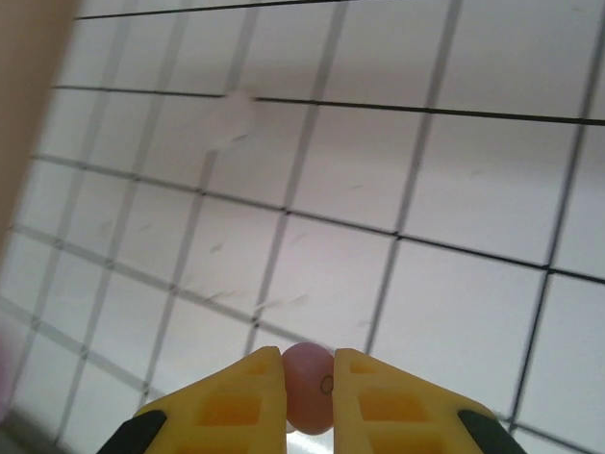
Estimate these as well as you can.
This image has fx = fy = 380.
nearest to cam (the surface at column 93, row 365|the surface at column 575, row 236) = surface at column 575, row 236
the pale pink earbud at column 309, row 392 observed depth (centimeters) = 8.3
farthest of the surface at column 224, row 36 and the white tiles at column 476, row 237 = surface at column 224, row 36
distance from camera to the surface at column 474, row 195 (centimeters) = 26.9
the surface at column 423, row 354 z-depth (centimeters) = 26.6
